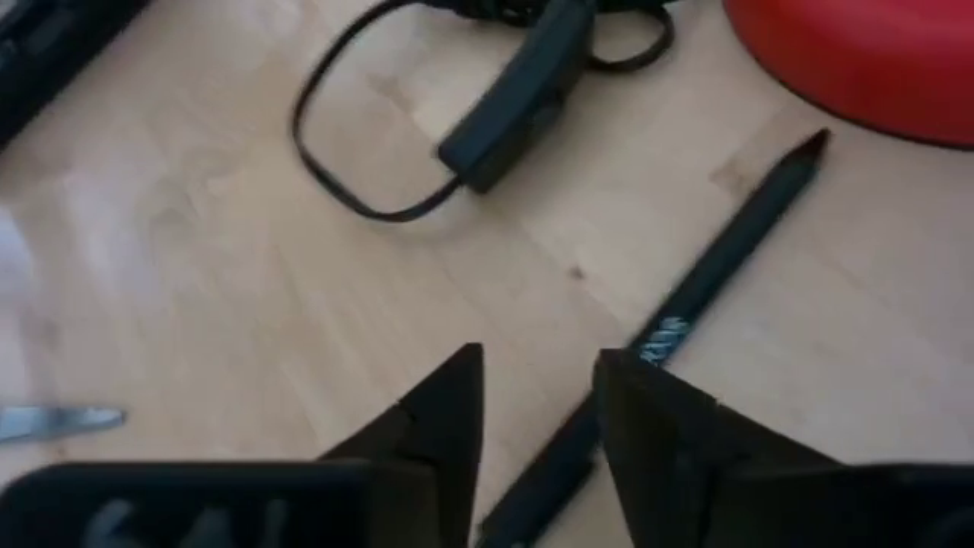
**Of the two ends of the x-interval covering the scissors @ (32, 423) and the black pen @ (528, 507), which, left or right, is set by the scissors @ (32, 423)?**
Left.

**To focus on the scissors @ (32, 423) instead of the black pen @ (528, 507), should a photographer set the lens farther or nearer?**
Farther.

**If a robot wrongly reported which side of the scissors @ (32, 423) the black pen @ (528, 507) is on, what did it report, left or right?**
Left.

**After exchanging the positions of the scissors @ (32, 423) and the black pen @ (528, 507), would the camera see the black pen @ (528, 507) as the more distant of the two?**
Yes.

